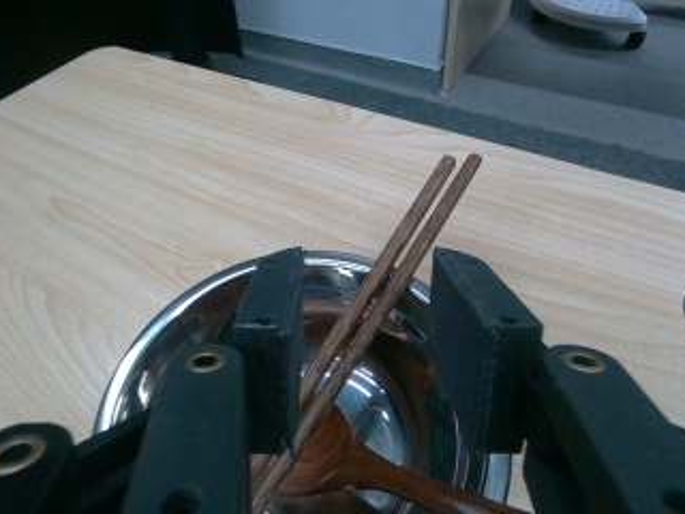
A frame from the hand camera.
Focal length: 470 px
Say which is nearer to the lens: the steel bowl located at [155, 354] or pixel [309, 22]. the steel bowl located at [155, 354]
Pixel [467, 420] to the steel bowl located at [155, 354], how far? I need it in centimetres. 12.8 centimetres
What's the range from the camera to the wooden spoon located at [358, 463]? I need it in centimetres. 15.2 centimetres
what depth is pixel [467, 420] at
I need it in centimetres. 8.3 centimetres
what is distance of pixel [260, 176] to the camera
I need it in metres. 0.311 metres
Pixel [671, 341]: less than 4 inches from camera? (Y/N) N
